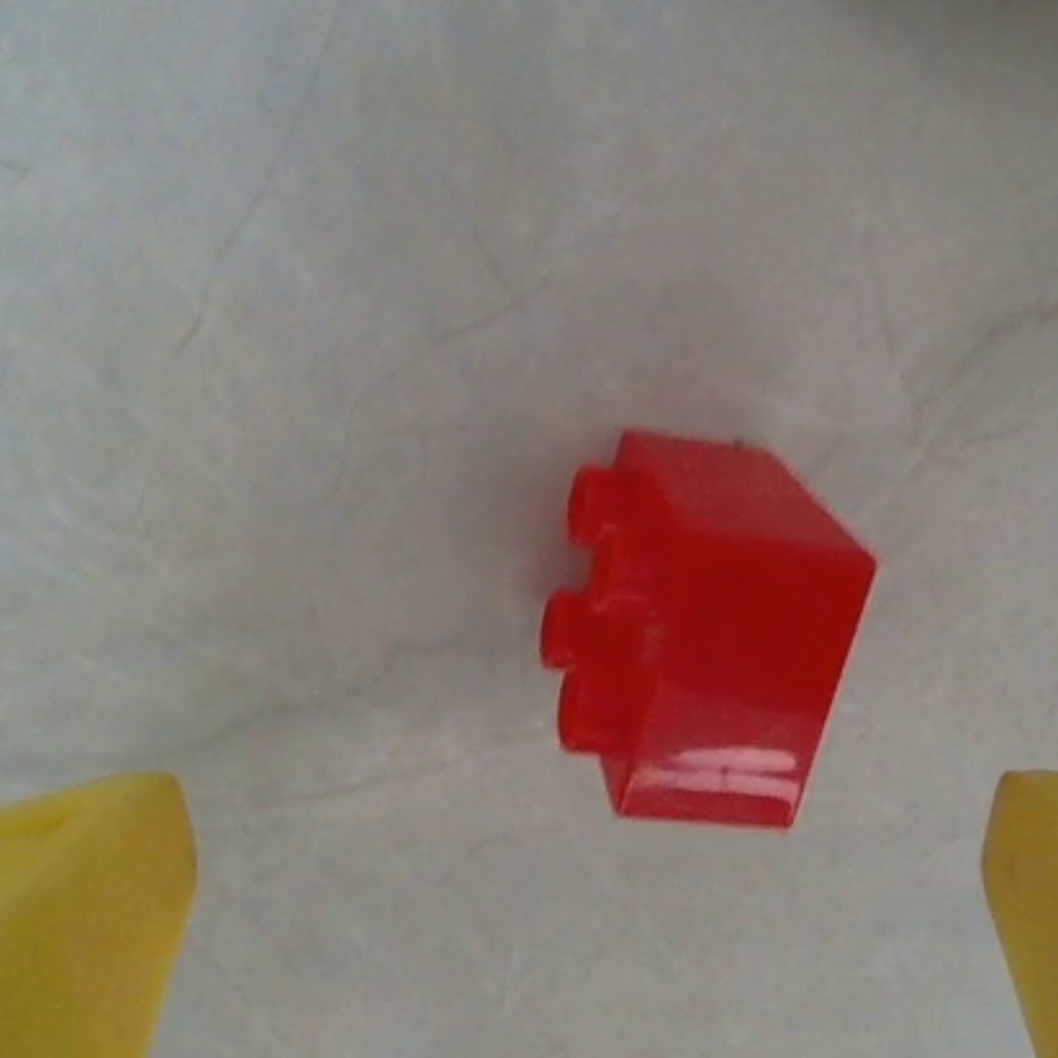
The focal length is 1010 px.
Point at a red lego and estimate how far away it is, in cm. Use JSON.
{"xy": [702, 645], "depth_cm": 9.5}
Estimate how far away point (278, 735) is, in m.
0.126
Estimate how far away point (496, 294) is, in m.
0.112
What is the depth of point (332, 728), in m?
0.127
